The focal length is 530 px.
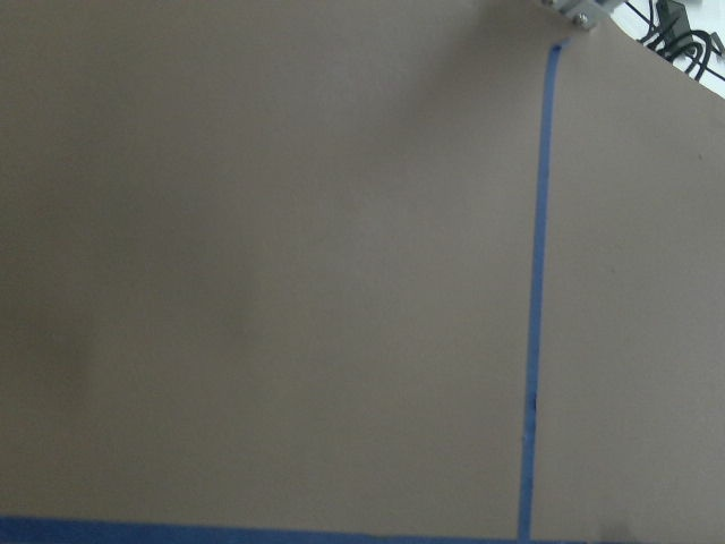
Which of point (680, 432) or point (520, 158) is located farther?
point (680, 432)

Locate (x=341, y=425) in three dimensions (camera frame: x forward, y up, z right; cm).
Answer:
(25.4, -7.3, -1.0)

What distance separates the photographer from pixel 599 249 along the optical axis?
36.8 cm

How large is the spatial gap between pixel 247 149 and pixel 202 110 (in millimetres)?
27

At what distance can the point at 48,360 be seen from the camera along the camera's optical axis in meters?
0.203

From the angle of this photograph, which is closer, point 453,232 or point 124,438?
point 124,438

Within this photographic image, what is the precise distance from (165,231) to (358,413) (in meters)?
0.124

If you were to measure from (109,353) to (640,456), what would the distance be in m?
0.330

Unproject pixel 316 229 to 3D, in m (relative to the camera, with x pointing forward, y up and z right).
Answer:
(0.268, 0.023, -0.024)

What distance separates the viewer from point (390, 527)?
0.837 ft

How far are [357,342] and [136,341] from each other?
10.3cm

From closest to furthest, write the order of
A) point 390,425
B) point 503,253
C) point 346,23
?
1. point 390,425
2. point 346,23
3. point 503,253

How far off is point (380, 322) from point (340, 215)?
5.9 centimetres

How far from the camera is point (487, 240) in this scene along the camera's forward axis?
0.321 metres

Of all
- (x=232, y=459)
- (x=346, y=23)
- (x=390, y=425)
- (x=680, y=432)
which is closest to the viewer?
(x=232, y=459)

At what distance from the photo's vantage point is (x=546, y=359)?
1.069 ft

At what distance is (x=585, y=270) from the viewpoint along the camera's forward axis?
0.357m

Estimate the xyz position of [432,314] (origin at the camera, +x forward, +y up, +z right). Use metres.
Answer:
(0.292, -0.022, 0.038)

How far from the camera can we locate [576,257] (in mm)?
355

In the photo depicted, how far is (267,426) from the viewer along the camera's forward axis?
0.237 metres

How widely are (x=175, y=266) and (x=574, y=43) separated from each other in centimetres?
34.1

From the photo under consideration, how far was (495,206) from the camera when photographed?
329 mm
